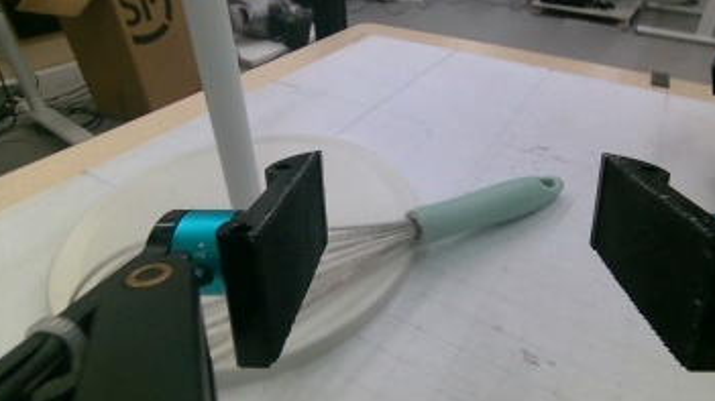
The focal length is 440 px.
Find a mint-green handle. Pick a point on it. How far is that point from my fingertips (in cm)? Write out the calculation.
Where the fingertips would meet: pixel (455, 189), depth ≈ 11.4 cm
Mint-green handle: pixel (518, 196), depth ≈ 28.7 cm
Ahead = object depth − fingertip depth = 28.7 − 11.4 = 17.3 cm
Right of the fingertips ≈ 5.5 cm
Down from the fingertips ≈ 1.6 cm
Total distance = √(ahead² + right² + down²) = √(17.3² + 5.5² + 1.6²) = 18.2 cm
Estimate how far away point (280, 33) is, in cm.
233.0
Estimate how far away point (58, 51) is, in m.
2.112
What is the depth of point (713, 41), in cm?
259.3
